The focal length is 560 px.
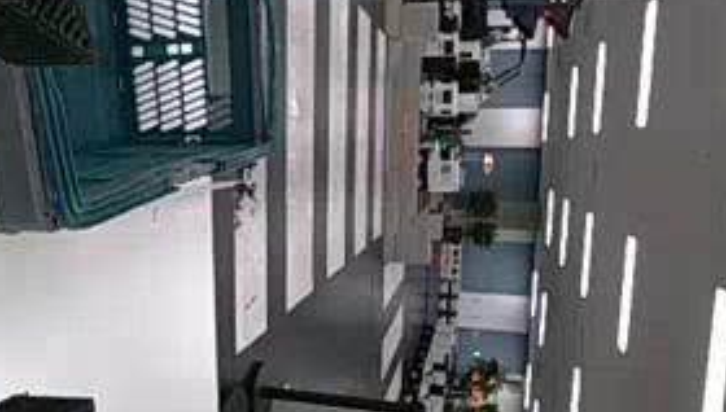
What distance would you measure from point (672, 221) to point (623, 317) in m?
1.604

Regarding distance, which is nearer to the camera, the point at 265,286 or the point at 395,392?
the point at 265,286

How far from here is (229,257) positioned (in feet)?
8.393

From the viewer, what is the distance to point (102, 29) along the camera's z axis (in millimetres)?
515

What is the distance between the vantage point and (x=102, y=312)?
52.2 cm

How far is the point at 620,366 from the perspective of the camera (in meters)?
6.261

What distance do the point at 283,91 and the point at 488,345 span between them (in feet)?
39.963

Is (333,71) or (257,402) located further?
(333,71)

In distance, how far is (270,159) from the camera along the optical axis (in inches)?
119.80

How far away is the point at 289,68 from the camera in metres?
3.275

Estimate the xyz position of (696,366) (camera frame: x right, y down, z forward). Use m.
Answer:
(2.414, 1.181, 4.289)

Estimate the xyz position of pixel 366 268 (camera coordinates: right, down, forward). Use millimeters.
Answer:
(25, 650, 5848)

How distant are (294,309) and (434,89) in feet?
20.810

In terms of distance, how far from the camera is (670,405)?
471.2 centimetres

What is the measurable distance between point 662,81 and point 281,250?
429.1 cm

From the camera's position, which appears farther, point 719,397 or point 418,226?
point 418,226

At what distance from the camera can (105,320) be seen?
20.66 inches
